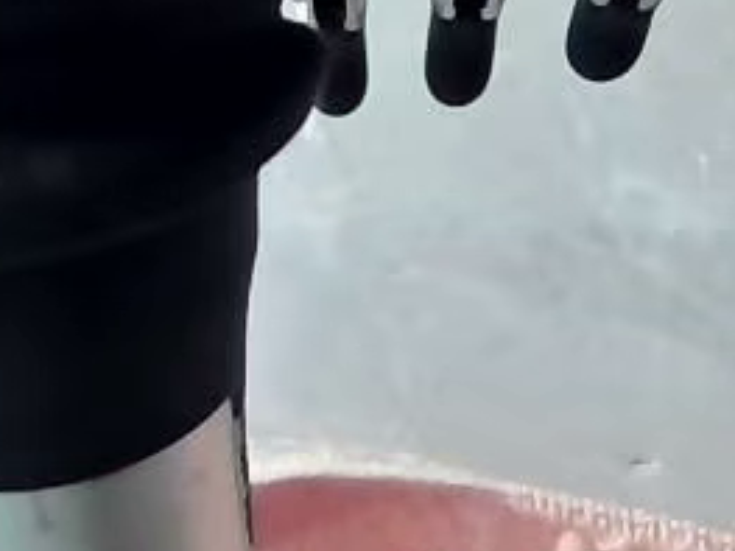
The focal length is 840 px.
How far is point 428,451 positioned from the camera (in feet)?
0.80

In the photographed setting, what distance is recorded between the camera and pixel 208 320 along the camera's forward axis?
67 mm

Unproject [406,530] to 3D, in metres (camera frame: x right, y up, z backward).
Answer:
(0.011, -0.070, -0.234)

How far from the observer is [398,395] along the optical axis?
247mm

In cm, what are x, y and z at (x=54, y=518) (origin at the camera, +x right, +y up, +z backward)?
(-2.5, -1.9, -6.7)

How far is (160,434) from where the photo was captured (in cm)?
6.7

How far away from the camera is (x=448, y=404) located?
24.7 cm

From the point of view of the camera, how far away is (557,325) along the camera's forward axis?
10.02 inches

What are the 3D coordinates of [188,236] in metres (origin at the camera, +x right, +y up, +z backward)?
(-0.013, 0.003, -0.062)

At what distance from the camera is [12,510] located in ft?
0.22

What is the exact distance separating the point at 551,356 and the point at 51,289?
0.21 meters

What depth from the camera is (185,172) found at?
58 millimetres

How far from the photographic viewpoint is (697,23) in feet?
0.92
